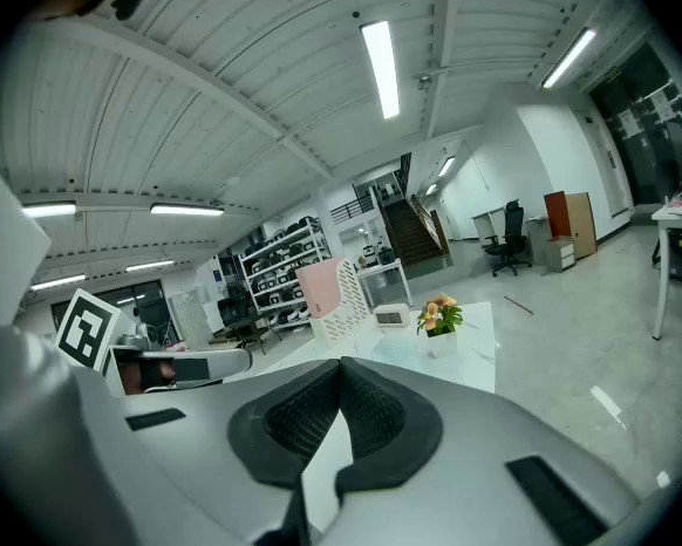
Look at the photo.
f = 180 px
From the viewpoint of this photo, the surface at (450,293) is 2.37m away.
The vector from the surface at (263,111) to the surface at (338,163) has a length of 1.87m.
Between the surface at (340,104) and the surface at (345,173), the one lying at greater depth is the surface at (345,173).
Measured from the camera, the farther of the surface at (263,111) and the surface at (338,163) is the surface at (338,163).
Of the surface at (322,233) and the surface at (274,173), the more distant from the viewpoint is the surface at (322,233).
